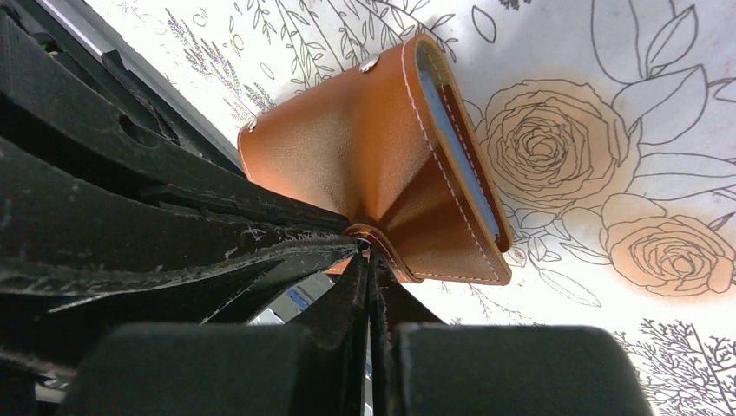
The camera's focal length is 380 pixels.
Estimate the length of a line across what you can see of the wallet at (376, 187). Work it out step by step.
Actual size ≈ 8.1 cm
Edge pixels: (329, 79), (418, 282)
Size in pixels = √((418 - 329)² + (282 - 79)²) = 222 px
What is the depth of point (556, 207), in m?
0.11
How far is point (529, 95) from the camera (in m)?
0.09
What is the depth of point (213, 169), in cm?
9.6
